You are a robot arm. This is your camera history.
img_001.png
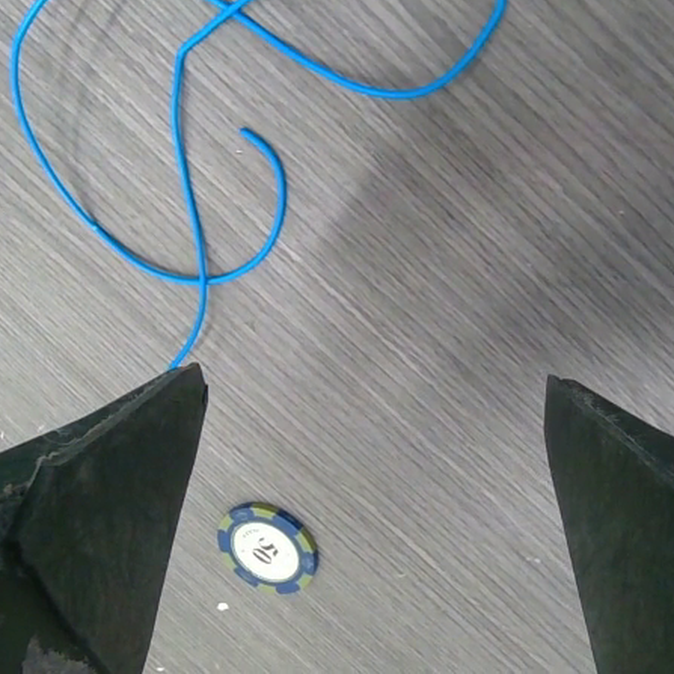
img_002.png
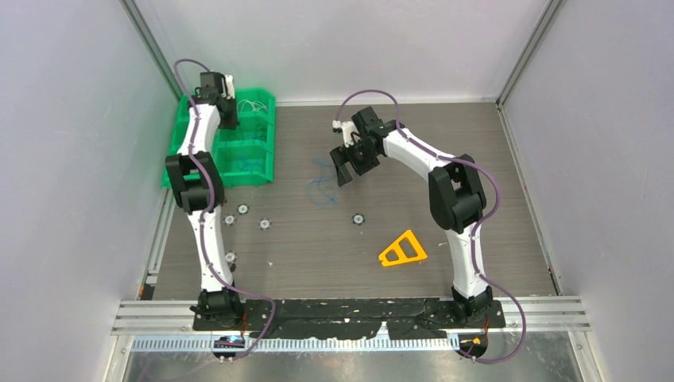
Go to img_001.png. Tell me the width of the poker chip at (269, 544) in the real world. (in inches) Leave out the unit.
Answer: 1.5
